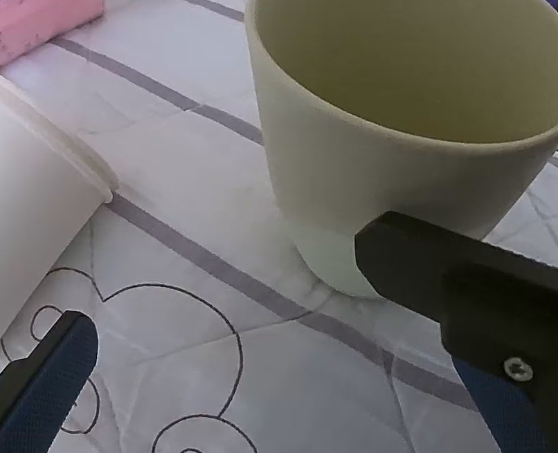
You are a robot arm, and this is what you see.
Input: does the camera sit more than 20 cm from the white quilted bed cover near 212,429
If it isn't there, say 'absent'.
Output: No.
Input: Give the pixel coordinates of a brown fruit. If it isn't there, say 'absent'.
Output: absent
